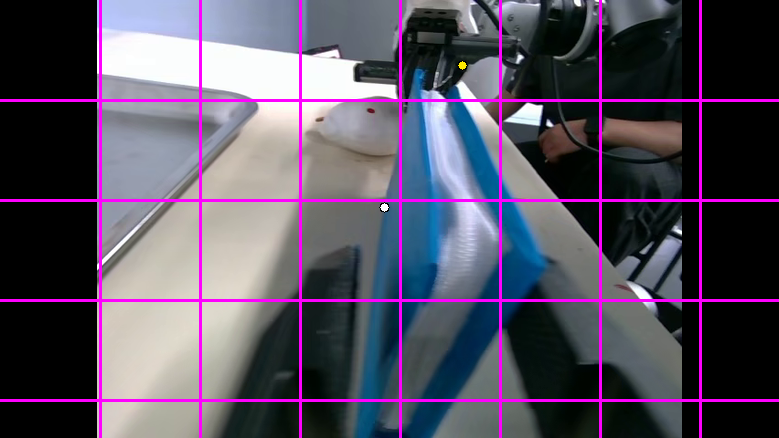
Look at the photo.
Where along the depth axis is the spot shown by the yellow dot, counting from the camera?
27.6 centimeters
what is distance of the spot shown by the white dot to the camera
23.8 centimeters
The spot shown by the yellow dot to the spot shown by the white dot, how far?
13.2 centimeters
